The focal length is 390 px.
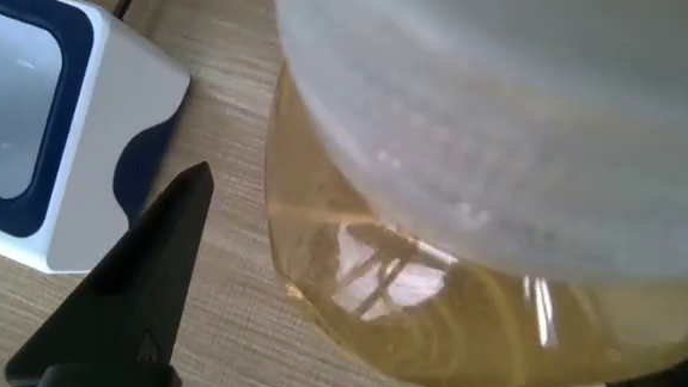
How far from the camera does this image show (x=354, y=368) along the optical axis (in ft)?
0.598

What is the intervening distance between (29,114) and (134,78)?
4.2cm

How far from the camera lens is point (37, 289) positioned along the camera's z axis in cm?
20.0

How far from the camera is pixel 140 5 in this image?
21.1cm

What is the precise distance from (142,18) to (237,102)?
7.4 centimetres

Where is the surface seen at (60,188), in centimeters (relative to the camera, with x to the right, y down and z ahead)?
(-10.2, -0.2, 13.7)

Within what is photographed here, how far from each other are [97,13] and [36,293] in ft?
0.508

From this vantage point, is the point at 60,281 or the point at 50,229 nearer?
the point at 50,229

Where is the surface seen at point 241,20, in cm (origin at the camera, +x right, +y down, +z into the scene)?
(-5.4, -9.2, 20.6)

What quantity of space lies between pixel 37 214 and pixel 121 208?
0.098ft

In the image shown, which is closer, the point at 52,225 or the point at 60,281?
the point at 52,225

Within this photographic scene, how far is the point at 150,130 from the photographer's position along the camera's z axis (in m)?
0.166

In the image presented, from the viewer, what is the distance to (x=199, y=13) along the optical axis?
20.8cm

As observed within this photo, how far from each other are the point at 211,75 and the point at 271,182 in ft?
0.217

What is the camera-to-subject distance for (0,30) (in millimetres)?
146

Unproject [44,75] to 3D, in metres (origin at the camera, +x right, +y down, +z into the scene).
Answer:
(-0.113, -0.045, 0.144)

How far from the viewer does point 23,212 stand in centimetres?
13.8

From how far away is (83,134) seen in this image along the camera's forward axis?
5.33 inches

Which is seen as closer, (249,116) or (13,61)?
(13,61)

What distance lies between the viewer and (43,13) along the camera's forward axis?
5.21 inches

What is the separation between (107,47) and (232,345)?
5.50 inches
